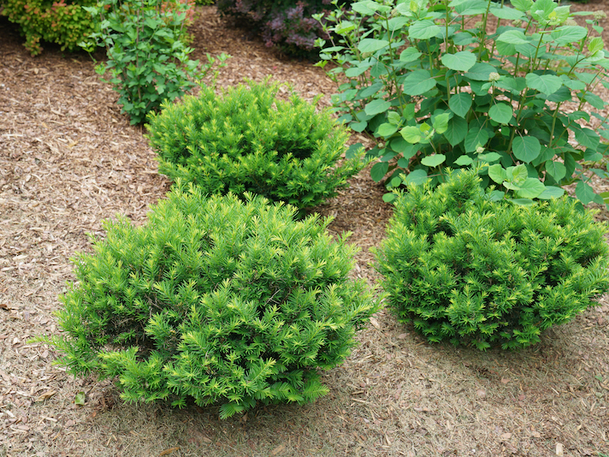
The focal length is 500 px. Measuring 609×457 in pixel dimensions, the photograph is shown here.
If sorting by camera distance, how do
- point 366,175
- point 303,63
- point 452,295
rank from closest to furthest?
point 452,295, point 366,175, point 303,63

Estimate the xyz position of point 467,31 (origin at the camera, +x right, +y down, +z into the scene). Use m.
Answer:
(1.05, -1.27, 3.25)

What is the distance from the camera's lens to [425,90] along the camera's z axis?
3032 mm

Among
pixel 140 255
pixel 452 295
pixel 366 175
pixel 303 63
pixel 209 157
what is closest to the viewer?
pixel 140 255

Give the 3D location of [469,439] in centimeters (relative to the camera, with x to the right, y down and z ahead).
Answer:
(80, 102, 244)

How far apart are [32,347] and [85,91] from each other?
114 inches

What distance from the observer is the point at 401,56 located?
3197mm

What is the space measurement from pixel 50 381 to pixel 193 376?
3.27ft

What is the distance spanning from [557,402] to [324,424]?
49.3 inches

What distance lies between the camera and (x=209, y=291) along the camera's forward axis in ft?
6.96

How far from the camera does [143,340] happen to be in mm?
2203

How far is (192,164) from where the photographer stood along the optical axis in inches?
131

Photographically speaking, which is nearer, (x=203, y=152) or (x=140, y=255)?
(x=140, y=255)

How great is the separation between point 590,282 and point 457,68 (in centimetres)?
134

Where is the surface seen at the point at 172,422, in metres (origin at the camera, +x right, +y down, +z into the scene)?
(-0.61, 0.89, 2.30)

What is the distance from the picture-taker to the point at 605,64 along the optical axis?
286 centimetres

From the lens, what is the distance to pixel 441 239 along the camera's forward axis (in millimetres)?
2659

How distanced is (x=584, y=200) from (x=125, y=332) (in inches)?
117

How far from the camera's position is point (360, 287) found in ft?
7.53

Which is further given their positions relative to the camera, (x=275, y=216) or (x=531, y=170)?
(x=531, y=170)

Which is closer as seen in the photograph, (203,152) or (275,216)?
(275,216)

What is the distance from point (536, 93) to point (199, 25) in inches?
165

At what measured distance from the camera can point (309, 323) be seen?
2059 millimetres
